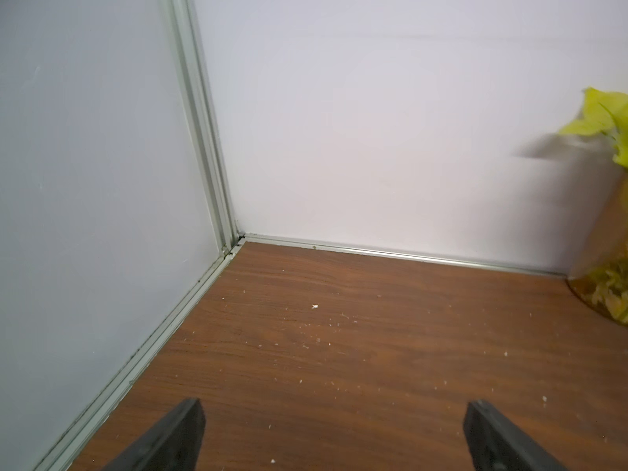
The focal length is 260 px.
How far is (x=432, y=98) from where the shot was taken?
371 mm

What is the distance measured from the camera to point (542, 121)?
0.350 m

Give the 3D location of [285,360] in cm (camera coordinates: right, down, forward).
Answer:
(-3.1, 13.1, 28.9)

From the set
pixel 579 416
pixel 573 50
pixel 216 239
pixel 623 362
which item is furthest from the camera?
pixel 216 239

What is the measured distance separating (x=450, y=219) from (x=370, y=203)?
139mm

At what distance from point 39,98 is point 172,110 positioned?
0.149 meters

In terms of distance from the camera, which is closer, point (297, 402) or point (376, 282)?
point (297, 402)

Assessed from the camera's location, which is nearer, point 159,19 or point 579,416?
point 579,416

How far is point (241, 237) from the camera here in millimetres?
528

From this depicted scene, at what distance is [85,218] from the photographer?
0.284 meters

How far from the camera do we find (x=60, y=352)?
0.263m

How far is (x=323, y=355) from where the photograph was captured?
293mm

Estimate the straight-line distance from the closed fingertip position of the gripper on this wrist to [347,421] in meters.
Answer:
0.179

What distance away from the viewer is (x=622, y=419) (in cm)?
22.3

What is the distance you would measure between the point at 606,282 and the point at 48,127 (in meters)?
0.649

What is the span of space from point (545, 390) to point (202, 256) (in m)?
0.488

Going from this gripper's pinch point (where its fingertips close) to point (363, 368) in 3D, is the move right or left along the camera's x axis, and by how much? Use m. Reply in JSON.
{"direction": "right", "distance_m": 0.047}

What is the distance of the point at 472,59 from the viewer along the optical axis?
0.341 meters

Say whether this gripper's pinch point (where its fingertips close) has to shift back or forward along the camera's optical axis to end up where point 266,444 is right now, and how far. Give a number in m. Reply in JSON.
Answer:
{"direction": "forward", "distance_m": 0.131}

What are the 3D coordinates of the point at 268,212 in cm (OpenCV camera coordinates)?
(-8.6, -3.7, 52.4)

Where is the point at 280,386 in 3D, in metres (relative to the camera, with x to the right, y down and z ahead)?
(-0.033, 0.145, 0.264)

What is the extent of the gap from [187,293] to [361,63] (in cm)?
38.7

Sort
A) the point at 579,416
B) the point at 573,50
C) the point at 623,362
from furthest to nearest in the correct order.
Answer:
the point at 573,50 → the point at 623,362 → the point at 579,416

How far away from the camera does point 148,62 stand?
343 mm

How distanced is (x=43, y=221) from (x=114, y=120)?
0.121 metres

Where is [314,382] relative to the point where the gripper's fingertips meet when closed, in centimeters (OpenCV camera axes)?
(-0.6, 8.6, 17.6)

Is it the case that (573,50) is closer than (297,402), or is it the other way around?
(297,402)
